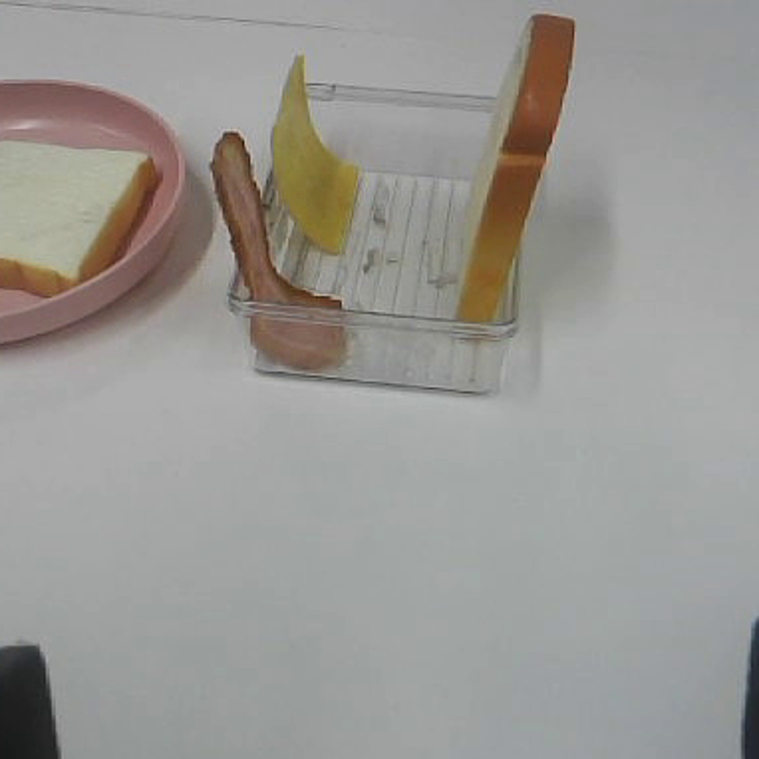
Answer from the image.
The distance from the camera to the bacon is 0.465 m.
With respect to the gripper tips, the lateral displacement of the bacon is 0.029 m left.
